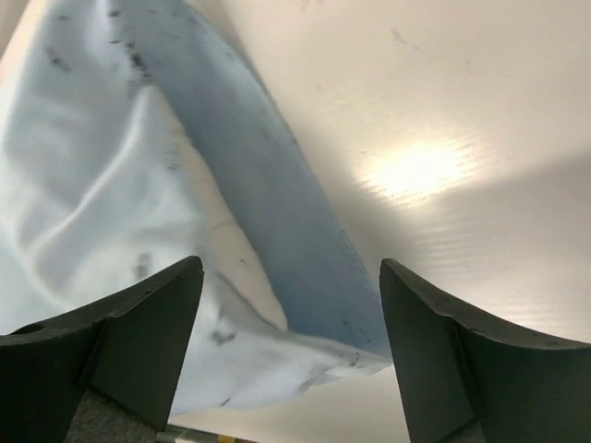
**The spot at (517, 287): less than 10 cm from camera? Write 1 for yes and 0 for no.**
0

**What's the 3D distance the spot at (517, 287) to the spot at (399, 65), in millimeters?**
165

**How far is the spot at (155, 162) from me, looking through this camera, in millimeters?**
249

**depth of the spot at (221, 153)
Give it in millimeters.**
338

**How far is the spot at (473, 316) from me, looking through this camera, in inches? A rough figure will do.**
3

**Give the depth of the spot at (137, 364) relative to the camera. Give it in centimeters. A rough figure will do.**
9

